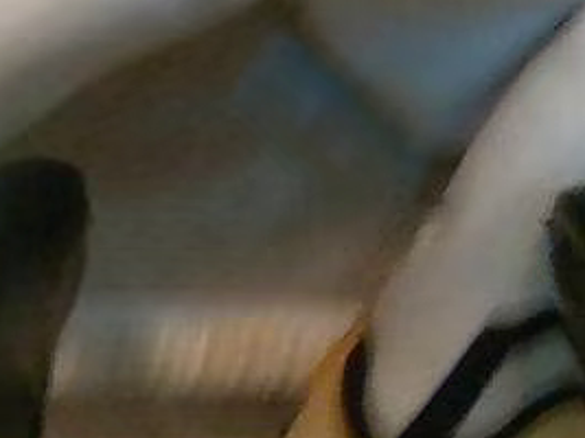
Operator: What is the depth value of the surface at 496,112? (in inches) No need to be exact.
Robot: 4 inches
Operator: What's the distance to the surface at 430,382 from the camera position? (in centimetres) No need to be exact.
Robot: 11 centimetres
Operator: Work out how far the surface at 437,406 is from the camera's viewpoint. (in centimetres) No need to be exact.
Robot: 11 centimetres
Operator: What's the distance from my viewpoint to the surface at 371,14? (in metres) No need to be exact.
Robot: 0.10 metres
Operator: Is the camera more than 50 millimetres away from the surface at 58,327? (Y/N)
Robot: Y
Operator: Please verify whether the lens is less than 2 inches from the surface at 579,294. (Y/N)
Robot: N
